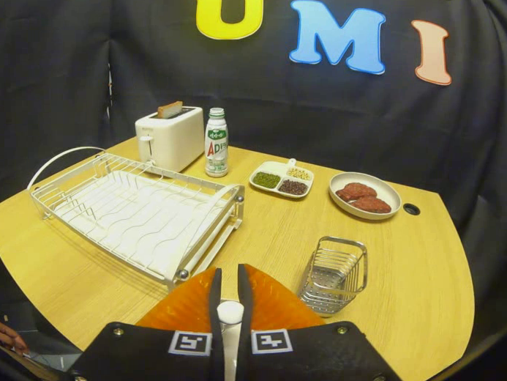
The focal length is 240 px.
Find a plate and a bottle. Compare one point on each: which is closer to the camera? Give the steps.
Plate: at (273, 167), depth ≈ 68.3 cm
Bottle: at (215, 132), depth ≈ 56.7 cm
Depths: 56.7 < 68.3
Answer: bottle
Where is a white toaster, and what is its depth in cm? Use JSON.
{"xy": [170, 138], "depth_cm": 55.5}
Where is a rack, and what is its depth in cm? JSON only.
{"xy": [159, 217], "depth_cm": 45.2}
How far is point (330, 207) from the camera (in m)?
0.54
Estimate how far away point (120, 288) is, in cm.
29.6
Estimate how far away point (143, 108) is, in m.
0.99
